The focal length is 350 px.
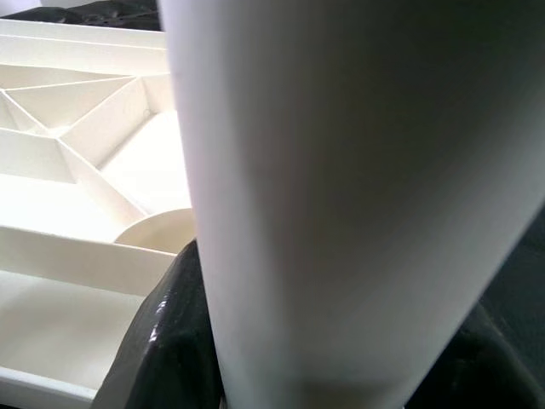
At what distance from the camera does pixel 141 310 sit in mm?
68

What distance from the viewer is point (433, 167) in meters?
0.045

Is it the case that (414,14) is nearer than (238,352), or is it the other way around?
(414,14)

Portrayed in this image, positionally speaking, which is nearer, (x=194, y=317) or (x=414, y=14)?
(x=414, y=14)

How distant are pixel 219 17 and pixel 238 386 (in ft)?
0.191

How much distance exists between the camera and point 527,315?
62mm

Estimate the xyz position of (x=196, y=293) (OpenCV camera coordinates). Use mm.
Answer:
(-14, 17, 63)

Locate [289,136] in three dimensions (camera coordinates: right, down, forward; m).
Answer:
(0.002, -0.008, 0.046)

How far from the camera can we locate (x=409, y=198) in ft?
0.153

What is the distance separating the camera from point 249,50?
42mm

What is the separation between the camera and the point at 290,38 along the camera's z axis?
0.040m

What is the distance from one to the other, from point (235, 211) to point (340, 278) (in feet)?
0.063

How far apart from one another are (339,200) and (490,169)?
0.069 ft

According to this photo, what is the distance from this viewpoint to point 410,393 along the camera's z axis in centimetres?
6.0

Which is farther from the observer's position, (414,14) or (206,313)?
(206,313)

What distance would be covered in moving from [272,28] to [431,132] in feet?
0.075

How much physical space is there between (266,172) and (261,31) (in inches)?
0.71

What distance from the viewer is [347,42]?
39 millimetres

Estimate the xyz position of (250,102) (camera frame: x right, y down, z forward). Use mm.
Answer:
(-3, -13, 46)

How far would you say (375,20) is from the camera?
3.7cm
